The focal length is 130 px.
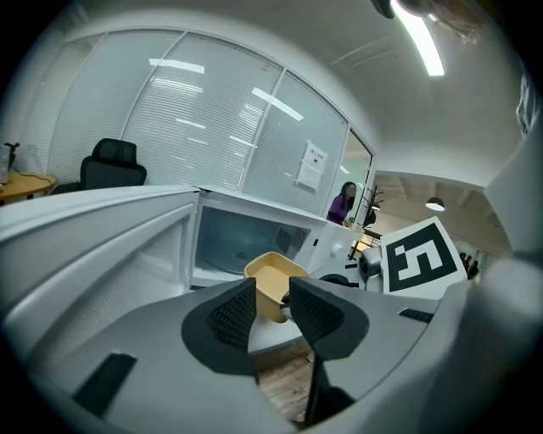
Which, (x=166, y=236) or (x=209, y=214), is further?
(x=209, y=214)

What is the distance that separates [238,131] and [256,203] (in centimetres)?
94.8

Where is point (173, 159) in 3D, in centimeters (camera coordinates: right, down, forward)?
(-72.6, -41.4, 76.1)

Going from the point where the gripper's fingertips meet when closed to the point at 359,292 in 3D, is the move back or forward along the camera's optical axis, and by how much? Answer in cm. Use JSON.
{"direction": "back", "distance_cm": 5.6}

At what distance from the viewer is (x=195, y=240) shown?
243 mm

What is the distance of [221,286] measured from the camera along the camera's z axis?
0.088 metres

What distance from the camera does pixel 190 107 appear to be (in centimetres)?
69.2

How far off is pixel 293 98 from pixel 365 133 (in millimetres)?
1406

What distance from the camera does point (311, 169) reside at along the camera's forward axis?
131.0cm

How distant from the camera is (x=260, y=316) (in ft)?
0.845

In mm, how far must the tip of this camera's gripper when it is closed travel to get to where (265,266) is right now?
205

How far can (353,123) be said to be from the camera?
1.407 m

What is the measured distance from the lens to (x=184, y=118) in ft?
2.305

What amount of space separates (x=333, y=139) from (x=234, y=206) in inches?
64.36

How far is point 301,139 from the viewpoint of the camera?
3.827ft

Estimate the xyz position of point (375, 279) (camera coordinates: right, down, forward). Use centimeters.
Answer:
(10.1, 6.2, 9.8)

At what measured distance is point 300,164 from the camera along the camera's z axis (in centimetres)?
123.8

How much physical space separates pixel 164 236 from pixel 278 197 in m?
1.133

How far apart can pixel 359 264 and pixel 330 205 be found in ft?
5.320

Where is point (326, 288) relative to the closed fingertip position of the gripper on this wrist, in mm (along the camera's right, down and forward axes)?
(25, -9, -41)

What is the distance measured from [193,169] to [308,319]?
1.080m

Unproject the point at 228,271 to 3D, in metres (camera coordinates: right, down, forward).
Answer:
(-0.120, 0.154, 0.327)

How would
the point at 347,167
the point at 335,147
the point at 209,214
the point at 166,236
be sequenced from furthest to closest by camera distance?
the point at 347,167 → the point at 335,147 → the point at 209,214 → the point at 166,236

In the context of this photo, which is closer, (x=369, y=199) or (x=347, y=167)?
(x=347, y=167)

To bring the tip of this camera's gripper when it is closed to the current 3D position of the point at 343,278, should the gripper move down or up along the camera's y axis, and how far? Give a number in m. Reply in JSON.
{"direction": "down", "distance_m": 0.023}

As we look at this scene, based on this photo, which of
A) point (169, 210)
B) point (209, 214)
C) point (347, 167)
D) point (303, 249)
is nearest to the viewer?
point (169, 210)

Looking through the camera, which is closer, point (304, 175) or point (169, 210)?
point (169, 210)
